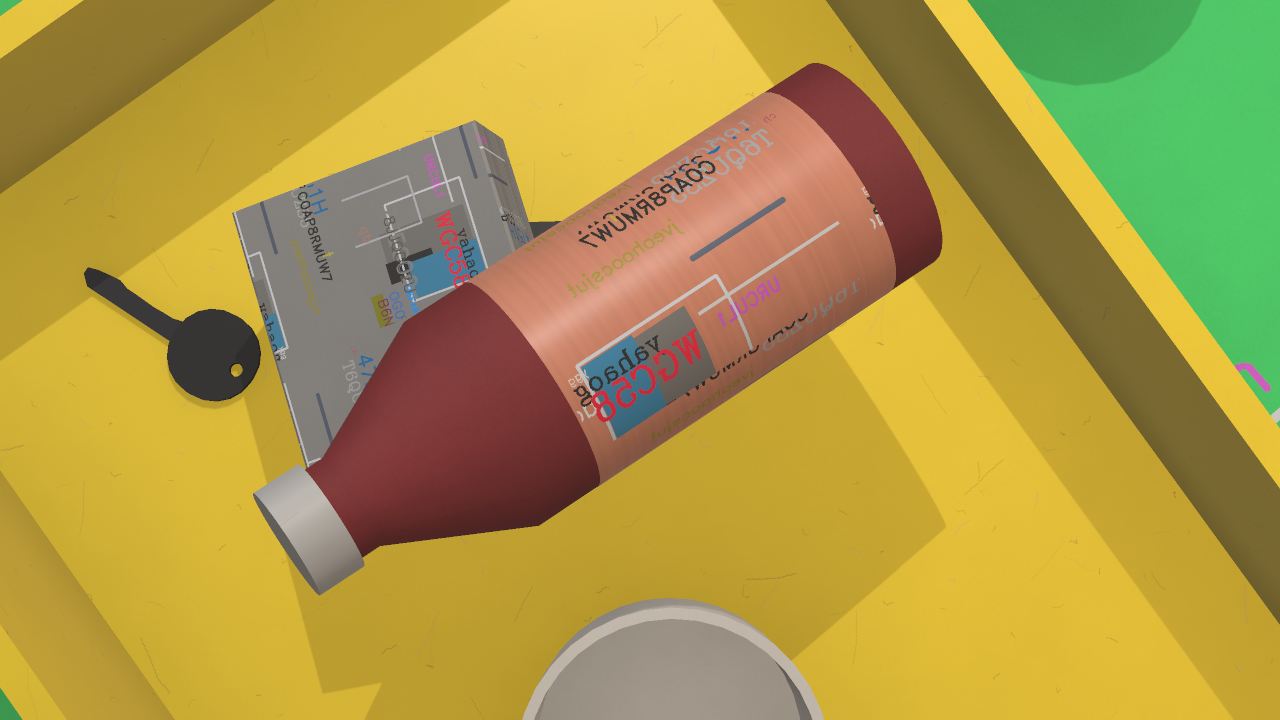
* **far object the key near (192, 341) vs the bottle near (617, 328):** The key.
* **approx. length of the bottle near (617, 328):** 18.2 cm.
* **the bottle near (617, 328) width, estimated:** 6.0 cm.
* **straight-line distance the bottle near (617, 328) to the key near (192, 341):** 19.2 cm.
